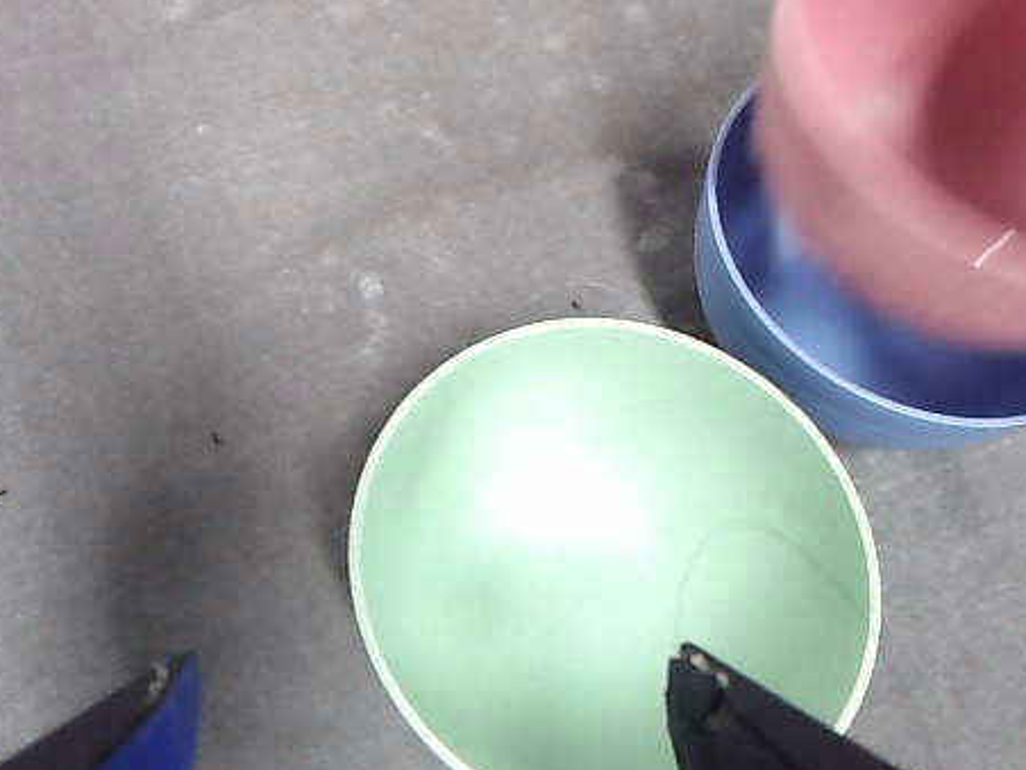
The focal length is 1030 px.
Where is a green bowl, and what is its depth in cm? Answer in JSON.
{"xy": [614, 575], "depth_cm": 35.6}
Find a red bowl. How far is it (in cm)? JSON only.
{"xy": [943, 121], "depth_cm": 37.2}
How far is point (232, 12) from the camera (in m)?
0.447
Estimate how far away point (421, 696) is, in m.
0.282
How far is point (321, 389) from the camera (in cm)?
38.5
